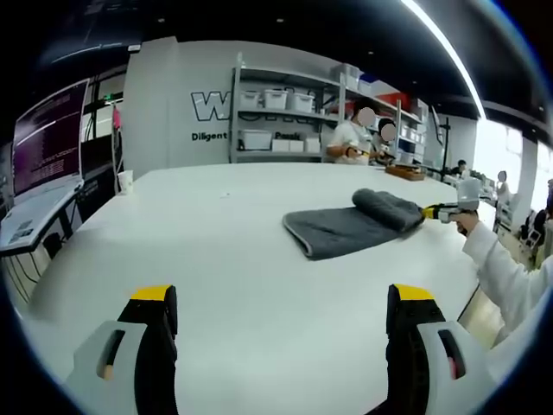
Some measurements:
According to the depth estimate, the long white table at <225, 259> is 276mm from the camera.
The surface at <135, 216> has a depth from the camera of 378mm.
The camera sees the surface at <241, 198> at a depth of 536mm.
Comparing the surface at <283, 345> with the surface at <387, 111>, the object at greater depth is the surface at <387, 111>.
